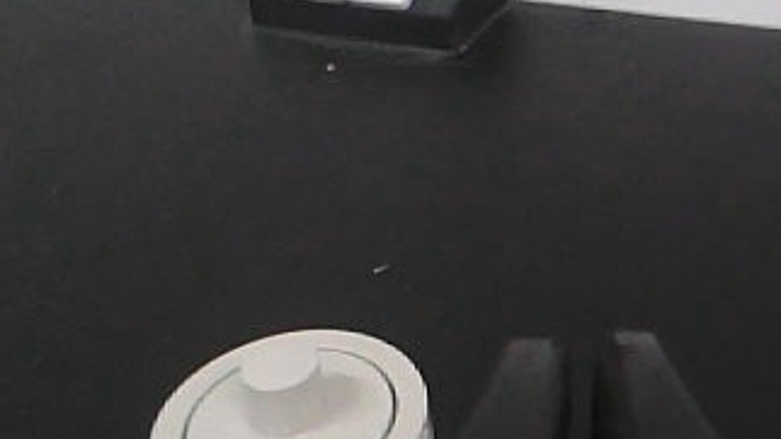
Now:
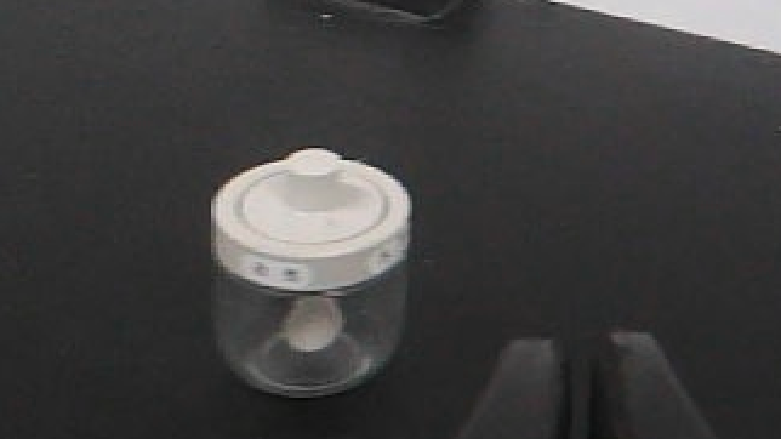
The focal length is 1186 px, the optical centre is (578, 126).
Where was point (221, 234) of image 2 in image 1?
out of view
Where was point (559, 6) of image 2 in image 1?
[608, 14]
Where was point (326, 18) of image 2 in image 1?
[328, 70]
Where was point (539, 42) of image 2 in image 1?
[591, 67]
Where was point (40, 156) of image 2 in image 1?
out of view
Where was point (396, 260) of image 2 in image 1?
out of view
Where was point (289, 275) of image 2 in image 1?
out of view
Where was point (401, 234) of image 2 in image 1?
out of view
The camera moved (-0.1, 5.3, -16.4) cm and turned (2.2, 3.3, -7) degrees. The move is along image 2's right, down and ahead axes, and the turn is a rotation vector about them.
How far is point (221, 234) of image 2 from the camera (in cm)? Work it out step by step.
Match in image 1: out of view, so can't triangulate
Depth by eye: about 47.7 cm
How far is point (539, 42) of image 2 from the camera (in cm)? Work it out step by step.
Match in image 1: (591, 67)
Lens distortion: small
Corrected for the turn = (591, 67) rotated by (-2.2, -3.3, 7) degrees = (527, 110)
Parallax in y = 110 - 42 = 68 px
Pixels from centre = 110 - 126 = -16 px
Depth = (focal length * move down - pixels from centre * move ahead) / parallax = (1186 * 5.3 - (-16) * (-16.4)) / 68 = (6285.8 - 262.4) / 68 = 6023.4 / 68 = 88.6 cm
